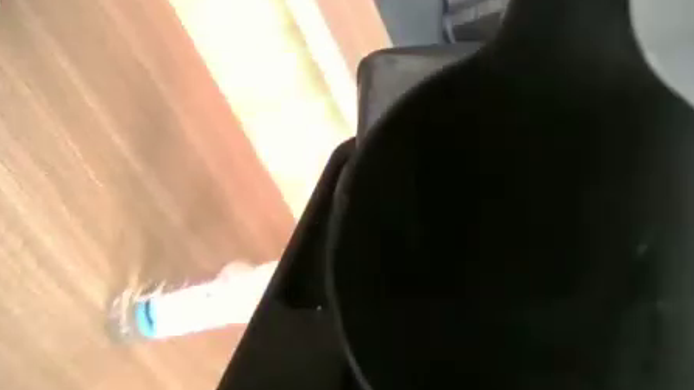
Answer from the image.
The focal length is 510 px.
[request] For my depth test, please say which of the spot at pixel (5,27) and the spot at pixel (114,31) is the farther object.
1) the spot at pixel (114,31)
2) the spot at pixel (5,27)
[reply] 1
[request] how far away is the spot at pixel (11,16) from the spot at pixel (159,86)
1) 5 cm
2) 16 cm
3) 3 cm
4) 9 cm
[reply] 2
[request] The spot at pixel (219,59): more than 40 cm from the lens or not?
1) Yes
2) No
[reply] 1
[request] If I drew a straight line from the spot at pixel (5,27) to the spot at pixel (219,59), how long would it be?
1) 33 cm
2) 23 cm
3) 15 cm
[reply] 2
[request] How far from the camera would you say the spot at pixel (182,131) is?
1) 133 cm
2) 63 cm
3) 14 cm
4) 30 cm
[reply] 2
